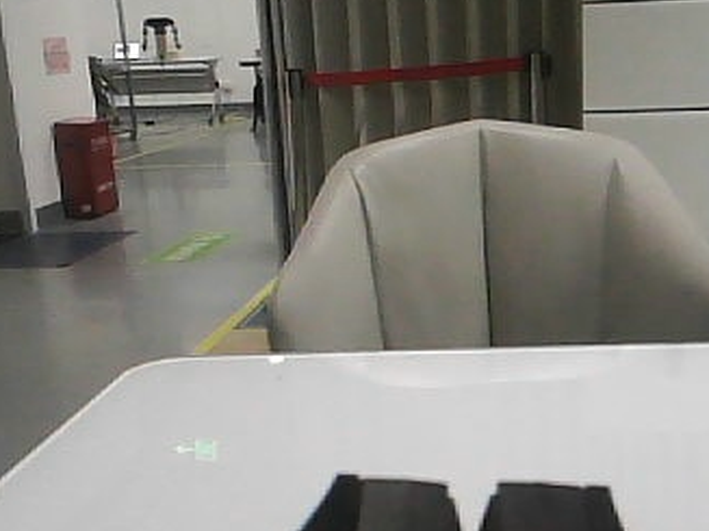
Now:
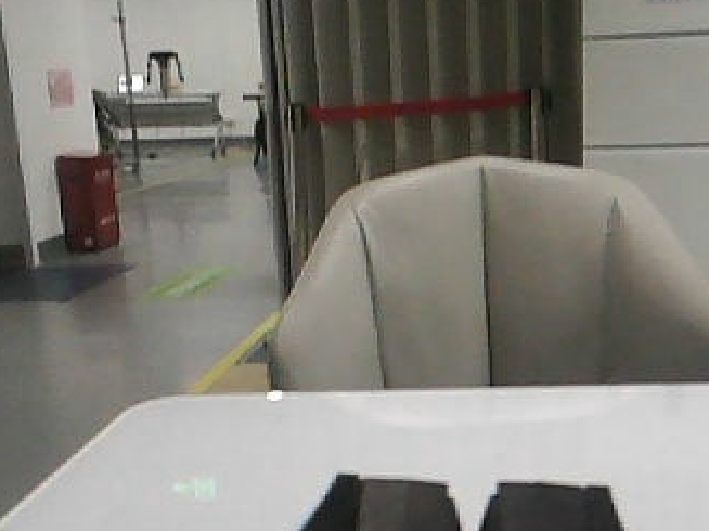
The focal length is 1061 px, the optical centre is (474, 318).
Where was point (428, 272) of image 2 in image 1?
[427, 234]
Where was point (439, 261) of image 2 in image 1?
[438, 223]
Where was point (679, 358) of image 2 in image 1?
[679, 320]
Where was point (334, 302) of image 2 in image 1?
[334, 264]
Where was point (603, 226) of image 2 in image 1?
[603, 189]
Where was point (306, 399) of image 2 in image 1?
[307, 361]
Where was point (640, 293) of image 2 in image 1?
[640, 255]
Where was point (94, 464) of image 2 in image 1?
[95, 424]
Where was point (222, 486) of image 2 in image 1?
[223, 444]
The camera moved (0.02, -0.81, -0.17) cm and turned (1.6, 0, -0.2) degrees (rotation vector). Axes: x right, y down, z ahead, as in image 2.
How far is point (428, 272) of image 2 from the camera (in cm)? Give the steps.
Match in image 1: (427, 234)
Lens distortion: small
With the camera's turn undone = (427, 234) rotated by (-1.6, 0, 0.2) degrees = (427, 264)
Parallax in y = 264 - 272 = -8 px, too small to triangulate
Depth by eye: about 118.0 cm
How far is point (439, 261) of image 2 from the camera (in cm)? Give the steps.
Match in image 1: (438, 223)
Lens distortion: small
With the camera's turn undone = (438, 223) rotated by (-1.6, 0, 0.2) degrees = (438, 253)
Parallax in y = 253 - 261 = -8 px, too small to triangulate
Depth by eye: about 118.6 cm
